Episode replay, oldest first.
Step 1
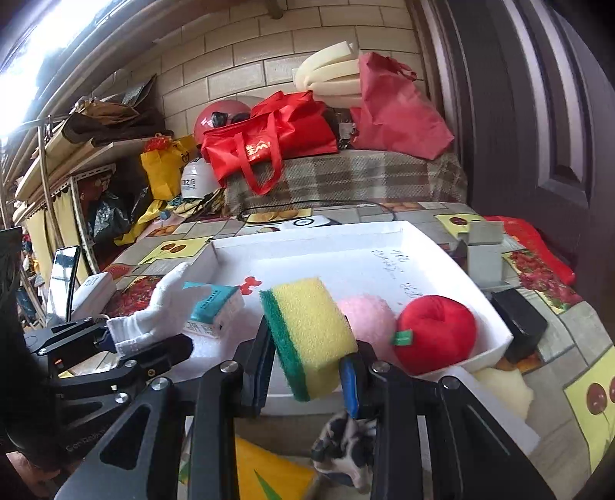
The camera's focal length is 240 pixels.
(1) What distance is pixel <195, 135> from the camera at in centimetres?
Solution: 73.1cm.
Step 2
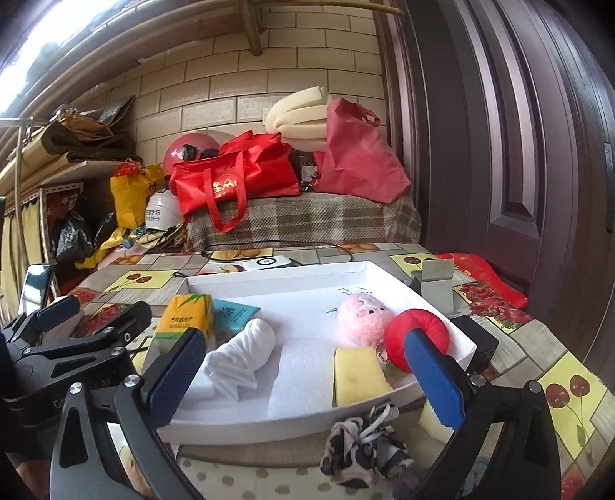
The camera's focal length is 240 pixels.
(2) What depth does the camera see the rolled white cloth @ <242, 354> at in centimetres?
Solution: 19.0cm.
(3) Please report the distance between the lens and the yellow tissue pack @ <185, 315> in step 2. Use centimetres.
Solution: 21.1cm.
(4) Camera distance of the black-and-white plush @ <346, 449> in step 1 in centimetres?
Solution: 9.4cm.
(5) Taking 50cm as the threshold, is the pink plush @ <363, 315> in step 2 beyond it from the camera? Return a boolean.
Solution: False
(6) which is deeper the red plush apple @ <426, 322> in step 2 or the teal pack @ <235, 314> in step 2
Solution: The teal pack.
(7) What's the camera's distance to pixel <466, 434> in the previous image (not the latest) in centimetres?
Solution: 4.2cm.
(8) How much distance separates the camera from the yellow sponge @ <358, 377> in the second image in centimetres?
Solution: 17.0cm.
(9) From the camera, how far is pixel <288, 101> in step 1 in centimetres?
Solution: 57.5cm.
